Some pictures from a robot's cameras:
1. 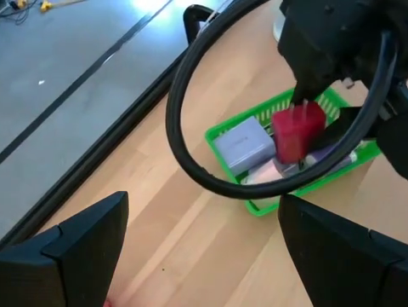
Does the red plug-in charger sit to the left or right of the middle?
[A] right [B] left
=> A
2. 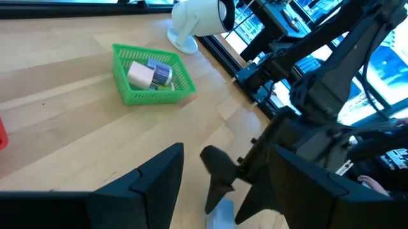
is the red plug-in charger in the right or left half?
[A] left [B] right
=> A
